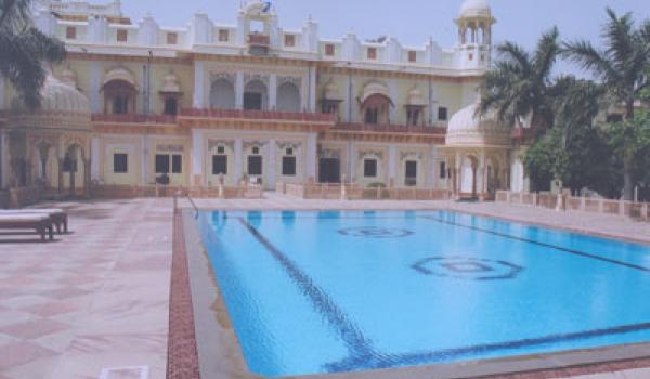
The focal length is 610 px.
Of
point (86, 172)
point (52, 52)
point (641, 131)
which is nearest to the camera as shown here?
point (641, 131)

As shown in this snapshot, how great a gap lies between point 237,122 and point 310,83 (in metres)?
4.86

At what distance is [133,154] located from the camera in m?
32.5

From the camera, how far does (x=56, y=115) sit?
2420cm

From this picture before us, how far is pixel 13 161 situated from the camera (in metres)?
24.0

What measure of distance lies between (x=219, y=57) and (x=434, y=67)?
13184mm

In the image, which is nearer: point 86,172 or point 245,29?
point 86,172

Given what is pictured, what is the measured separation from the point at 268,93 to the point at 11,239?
23127 millimetres

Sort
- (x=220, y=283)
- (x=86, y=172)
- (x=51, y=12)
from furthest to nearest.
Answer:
1. (x=51, y=12)
2. (x=86, y=172)
3. (x=220, y=283)

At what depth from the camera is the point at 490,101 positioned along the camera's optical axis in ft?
86.6

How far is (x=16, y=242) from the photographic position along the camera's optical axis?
37.2ft

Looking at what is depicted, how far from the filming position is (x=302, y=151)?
33.3 meters

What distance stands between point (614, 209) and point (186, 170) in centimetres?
2155

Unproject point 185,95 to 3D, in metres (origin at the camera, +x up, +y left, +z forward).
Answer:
(5.21, 7.74, 33.81)

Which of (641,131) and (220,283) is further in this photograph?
(641,131)

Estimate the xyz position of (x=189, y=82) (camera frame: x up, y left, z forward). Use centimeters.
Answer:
(596, 759, 3397)

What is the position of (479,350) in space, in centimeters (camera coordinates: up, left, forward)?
(-168, -161, 634)

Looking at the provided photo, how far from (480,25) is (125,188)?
2291 cm

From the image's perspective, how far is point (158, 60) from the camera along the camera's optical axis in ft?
109

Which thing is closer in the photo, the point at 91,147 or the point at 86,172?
the point at 86,172

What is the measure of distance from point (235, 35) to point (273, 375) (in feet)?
96.1

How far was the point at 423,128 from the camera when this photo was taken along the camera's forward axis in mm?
35875

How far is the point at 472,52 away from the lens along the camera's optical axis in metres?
36.9
